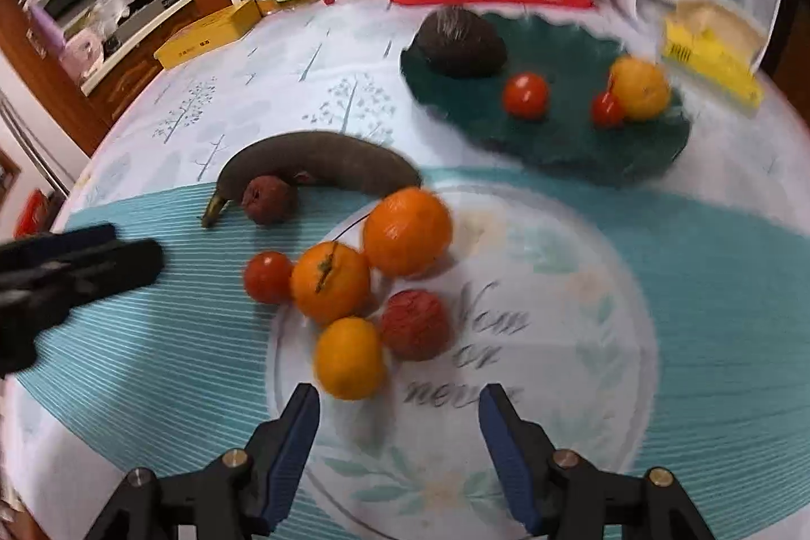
* **closer one (the shrivelled red fruit seen at [414, 320], the green scalloped dish seen at [575, 62]):** The shrivelled red fruit
* **the shrivelled red fruit seen at [414, 320] width estimate:** 30 millimetres
* **the small orange citrus fruit seen at [348, 364] width, estimated:** 30 millimetres
